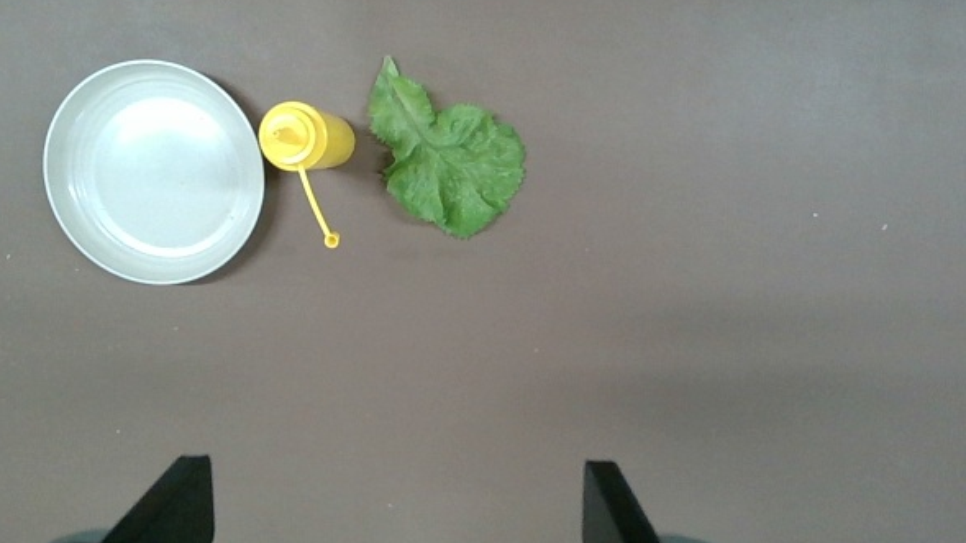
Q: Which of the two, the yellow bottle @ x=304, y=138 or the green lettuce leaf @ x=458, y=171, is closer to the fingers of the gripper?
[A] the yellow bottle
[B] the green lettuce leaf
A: A
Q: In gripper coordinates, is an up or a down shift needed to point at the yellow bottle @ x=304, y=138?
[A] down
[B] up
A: B
